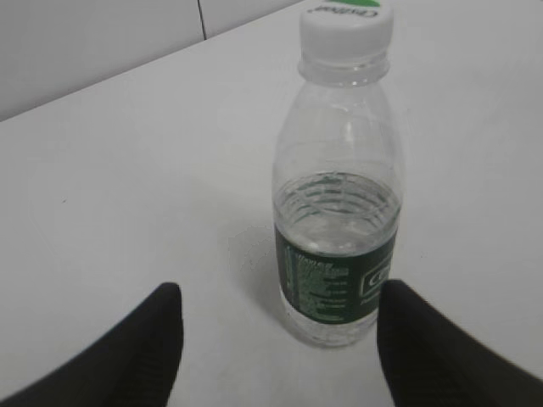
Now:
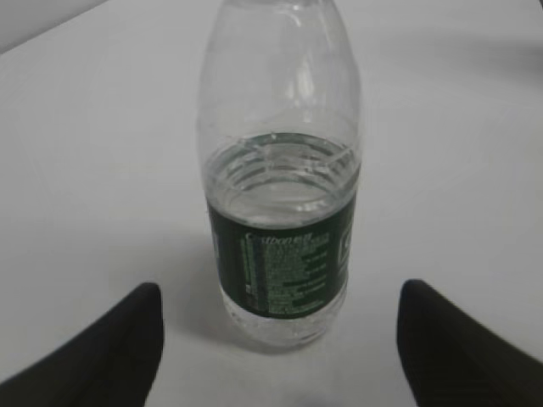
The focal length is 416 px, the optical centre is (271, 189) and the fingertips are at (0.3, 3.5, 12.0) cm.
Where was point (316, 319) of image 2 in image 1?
[337, 330]
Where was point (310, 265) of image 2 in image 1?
[330, 287]
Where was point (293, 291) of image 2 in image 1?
[316, 300]
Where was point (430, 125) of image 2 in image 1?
out of view
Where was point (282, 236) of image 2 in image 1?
[309, 258]
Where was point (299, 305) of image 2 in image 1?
[322, 314]
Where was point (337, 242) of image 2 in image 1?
[358, 279]
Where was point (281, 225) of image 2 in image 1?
[312, 250]
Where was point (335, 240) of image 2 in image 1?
[356, 276]
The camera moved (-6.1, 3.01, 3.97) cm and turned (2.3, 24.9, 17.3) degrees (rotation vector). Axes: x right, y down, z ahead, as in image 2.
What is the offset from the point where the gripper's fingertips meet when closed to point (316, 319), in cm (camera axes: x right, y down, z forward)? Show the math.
Same point in image 1: (337, 330)
Lens distortion: small
Without the rotation = (337, 330) rotated by (-2.3, -24.9, -17.3) degrees = (199, 351)
Disparity in x = 199 - 316 = -117 px
Pixels from centre = 199 - 271 = -72 px
Depth = (focal length * move right - pixels from centre * move ahead) / disparity = (416 * (-6.1) - (-72) * 3.97) / (-117) = (-2537.6 - (-285.84)) / (-117) = -2251.76 / (-117) = 19.2 cm
Right of the camera = (x - centre x) * depth / focal length = (316 - 271) * 19.2 / 416 = 2.1 cm
Down from the camera = (y - centre y) * depth / focal length = (319 - 189) * 19.2 / 416 = 6.0 cm
From the fingertips = (right, down, depth) - fingertips = (2.1, 6.0, 19.2) - (0.3, 3.5, 12.0) = (1.8, 2.5, 7.2) cm
Between the fingers? no
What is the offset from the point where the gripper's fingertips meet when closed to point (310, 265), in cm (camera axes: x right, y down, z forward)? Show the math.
Same point in image 1: (330, 287)
Lens distortion: small
Without the rotation = (330, 287) rotated by (-2.3, -24.9, -17.3) degrees = (179, 312)
Disparity in x = 179 - 310 = -131 px
Pixels from centre = 179 - 271 = -92 px
Depth = (focal length * move right - pixels from centre * move ahead) / disparity = (416 * (-6.1) - (-92) * 3.97) / (-131) = (-2537.6 - (-365.24)) / (-131) = -2172.36 / (-131) = 16.6 cm
Right of the camera = (x - centre x) * depth / focal length = (310 - 271) * 16.6 / 416 = 1.6 cm
Down from the camera = (y - centre y) * depth / focal length = (265 - 189) * 16.6 / 416 = 3.0 cm
From the fingertips = (right, down, depth) - fingertips = (1.6, 3.0, 16.6) - (0.3, 3.5, 12.0) = (1.3, -0.5, 4.6) cm
Between the fingers? no
